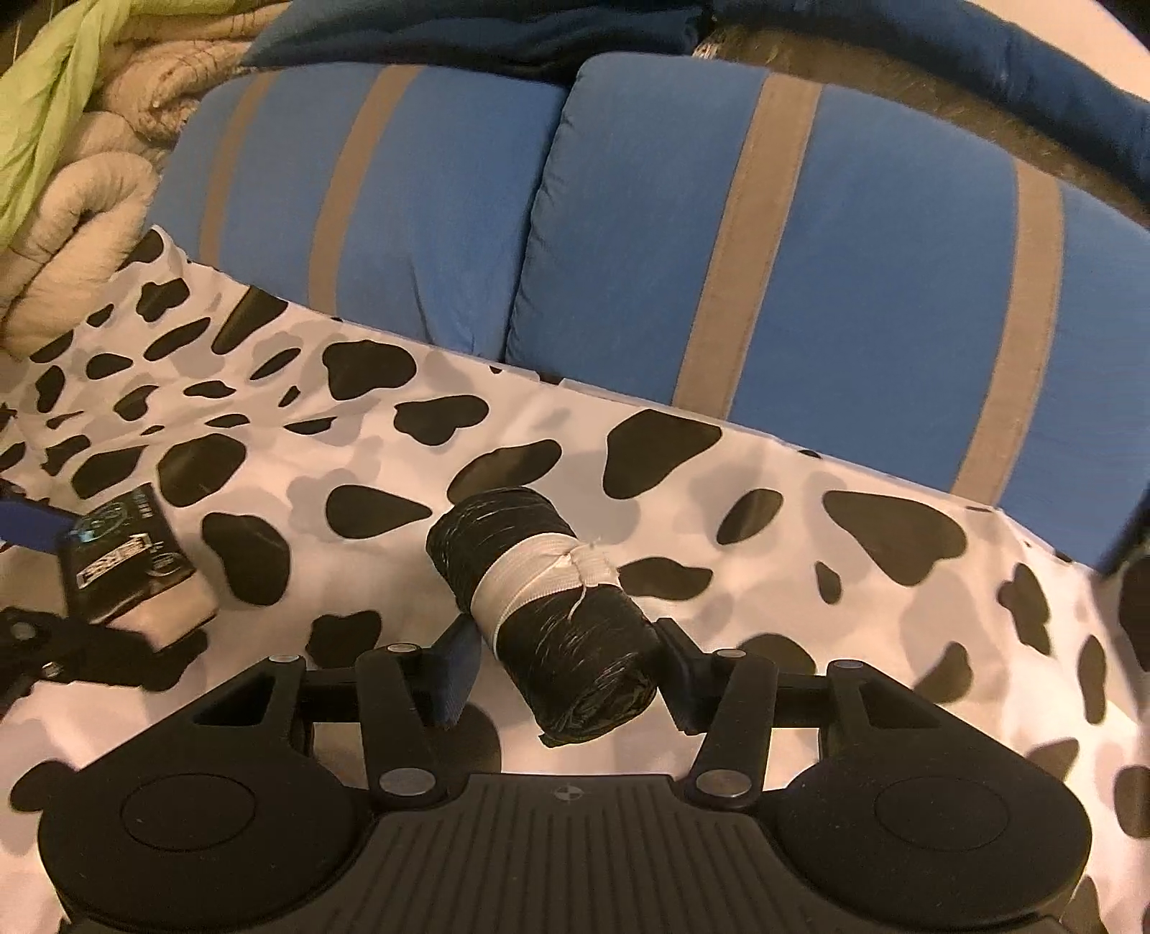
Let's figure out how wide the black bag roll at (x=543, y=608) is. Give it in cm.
3.5
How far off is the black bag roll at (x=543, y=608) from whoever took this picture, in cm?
12.0
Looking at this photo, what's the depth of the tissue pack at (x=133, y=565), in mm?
123
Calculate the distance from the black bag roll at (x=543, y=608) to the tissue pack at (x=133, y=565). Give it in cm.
12.6
